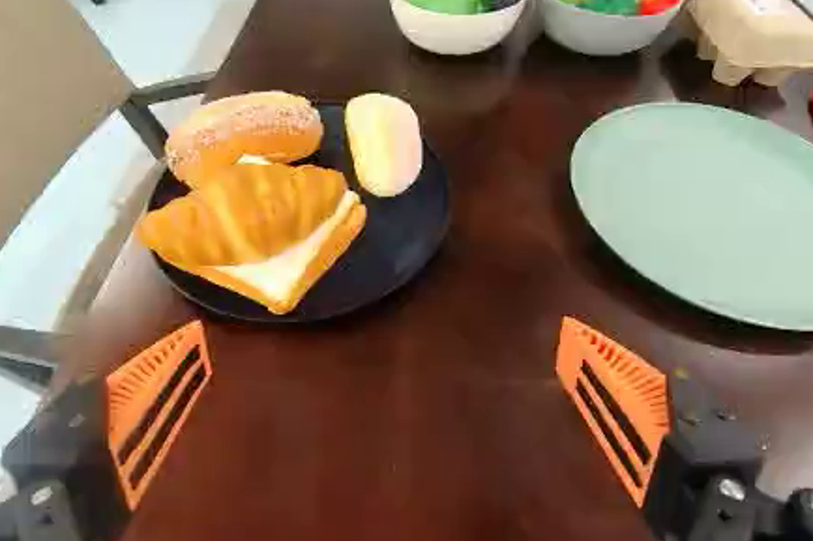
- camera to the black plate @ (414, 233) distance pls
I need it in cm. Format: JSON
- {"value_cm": 36.3}
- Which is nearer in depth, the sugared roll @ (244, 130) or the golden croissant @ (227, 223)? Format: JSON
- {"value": "golden croissant"}
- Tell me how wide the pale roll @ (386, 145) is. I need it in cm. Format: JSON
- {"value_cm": 6.1}
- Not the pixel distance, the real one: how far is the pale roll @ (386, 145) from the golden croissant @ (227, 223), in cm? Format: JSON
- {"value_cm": 14.6}
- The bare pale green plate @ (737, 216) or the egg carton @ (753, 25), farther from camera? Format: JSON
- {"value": "egg carton"}
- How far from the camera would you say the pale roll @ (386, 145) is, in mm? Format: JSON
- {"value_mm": 364}
